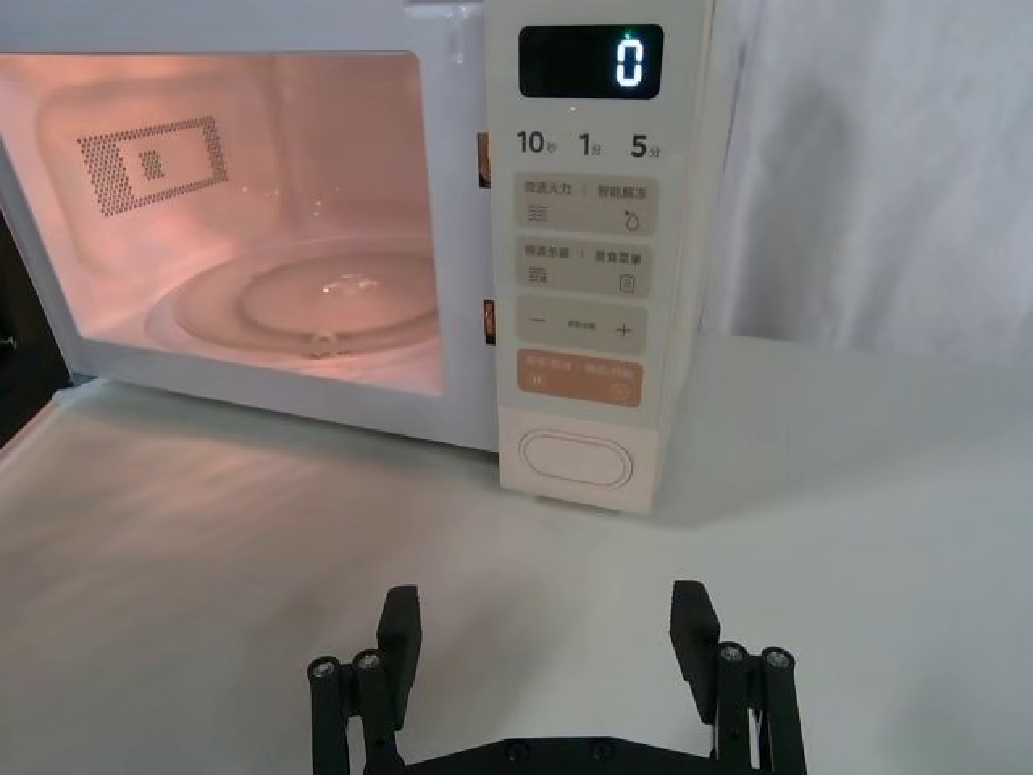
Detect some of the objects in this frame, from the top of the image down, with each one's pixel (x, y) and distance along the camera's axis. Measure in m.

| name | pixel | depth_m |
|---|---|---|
| white curtain | [880, 196] | 0.517 |
| white microwave oven | [488, 225] | 0.271 |
| round glass turntable plate | [333, 297] | 0.474 |

